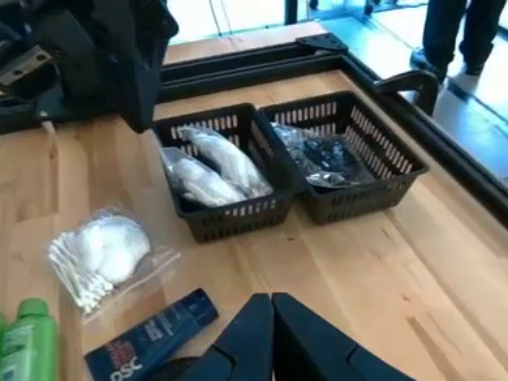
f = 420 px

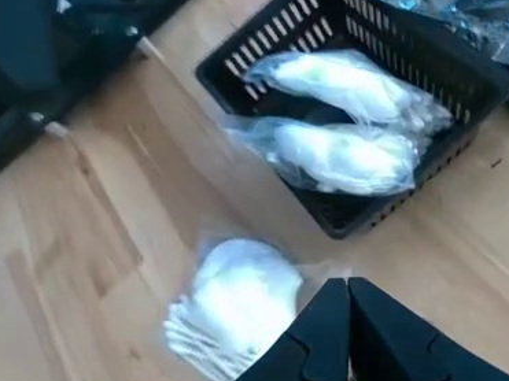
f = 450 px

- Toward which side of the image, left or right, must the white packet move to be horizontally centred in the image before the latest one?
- right
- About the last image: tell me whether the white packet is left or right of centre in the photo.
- right
